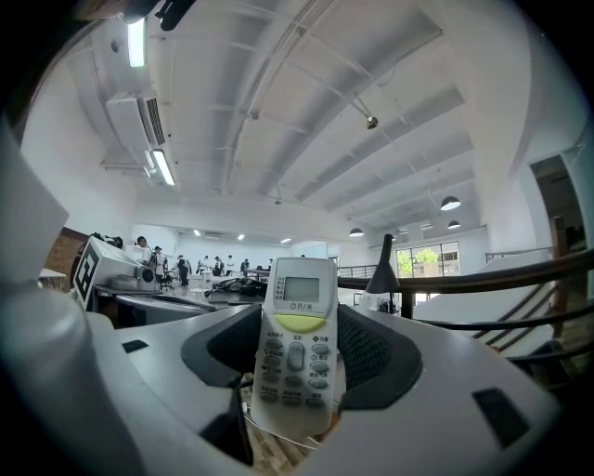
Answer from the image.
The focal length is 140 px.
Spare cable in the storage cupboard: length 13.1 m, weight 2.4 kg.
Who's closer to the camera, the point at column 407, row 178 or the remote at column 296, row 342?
Pretty sure it's the remote at column 296, row 342.
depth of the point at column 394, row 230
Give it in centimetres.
Around 578 cm.
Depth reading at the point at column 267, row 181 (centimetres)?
The depth is 395 cm.
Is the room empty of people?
No, there are people in the background.
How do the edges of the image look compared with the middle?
The corners are dark and the view is strongly curved, as with a fisheye lens, while the middle is brighter.
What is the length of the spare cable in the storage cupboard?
The spare cable is 13.1 m long.
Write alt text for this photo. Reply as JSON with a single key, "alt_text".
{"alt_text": "Fisheye view of a remote control held upright in a gripper, with a large white room and people in the background"}
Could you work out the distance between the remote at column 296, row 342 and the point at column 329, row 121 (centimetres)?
Close to 295 cm.
